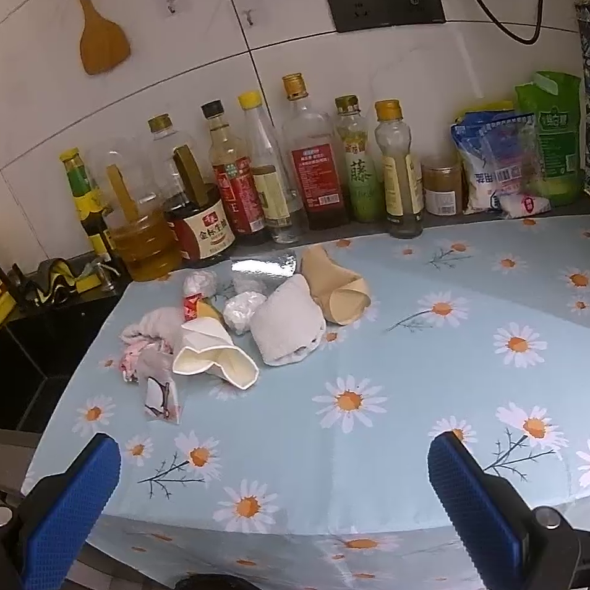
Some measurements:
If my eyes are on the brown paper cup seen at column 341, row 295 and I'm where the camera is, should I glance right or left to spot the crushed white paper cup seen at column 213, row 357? left
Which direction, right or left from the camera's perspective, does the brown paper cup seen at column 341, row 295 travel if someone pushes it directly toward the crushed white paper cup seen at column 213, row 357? left
